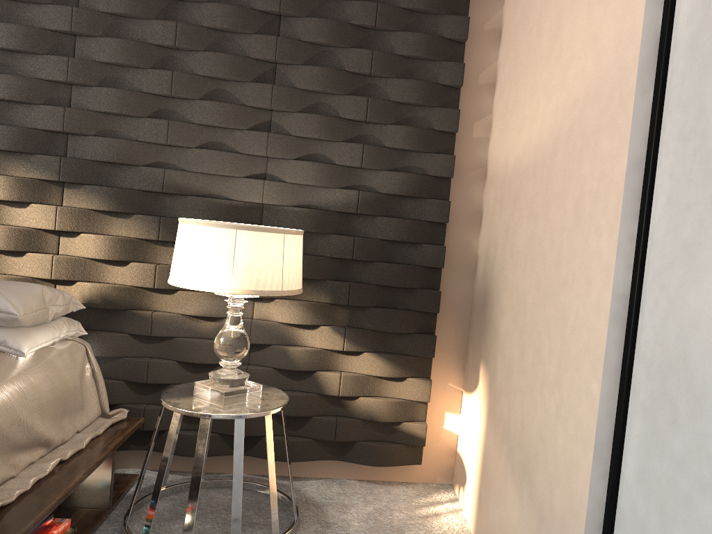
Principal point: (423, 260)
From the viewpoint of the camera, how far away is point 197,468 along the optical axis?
78.8 inches

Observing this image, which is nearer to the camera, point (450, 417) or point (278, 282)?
point (278, 282)

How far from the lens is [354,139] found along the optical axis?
264cm

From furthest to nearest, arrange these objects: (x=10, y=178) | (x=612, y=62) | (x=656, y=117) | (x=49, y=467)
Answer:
(x=10, y=178), (x=49, y=467), (x=612, y=62), (x=656, y=117)

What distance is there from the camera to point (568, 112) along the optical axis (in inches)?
68.0

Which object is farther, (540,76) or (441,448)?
(441,448)

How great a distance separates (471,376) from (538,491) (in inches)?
39.7

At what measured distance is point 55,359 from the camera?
7.10ft

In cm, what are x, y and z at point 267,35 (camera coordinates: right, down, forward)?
(-65, -94, 254)

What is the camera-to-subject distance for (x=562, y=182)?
1.72 meters

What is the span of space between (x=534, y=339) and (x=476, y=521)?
2.95 ft

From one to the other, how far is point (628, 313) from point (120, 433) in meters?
1.96

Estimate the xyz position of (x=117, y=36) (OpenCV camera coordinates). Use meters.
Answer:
(-1.25, -0.91, 2.49)

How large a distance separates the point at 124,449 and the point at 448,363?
1430mm

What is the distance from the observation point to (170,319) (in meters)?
2.55

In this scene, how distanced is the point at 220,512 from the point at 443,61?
204 cm

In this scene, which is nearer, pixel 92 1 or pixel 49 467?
pixel 49 467

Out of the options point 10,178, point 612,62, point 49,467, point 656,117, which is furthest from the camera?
point 10,178

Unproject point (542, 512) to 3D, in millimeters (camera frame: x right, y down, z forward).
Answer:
(315, 665, 1620)

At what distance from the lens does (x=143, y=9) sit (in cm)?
247

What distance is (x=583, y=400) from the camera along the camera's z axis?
4.68ft

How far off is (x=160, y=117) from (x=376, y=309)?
3.95 feet

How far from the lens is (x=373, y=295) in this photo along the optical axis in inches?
105
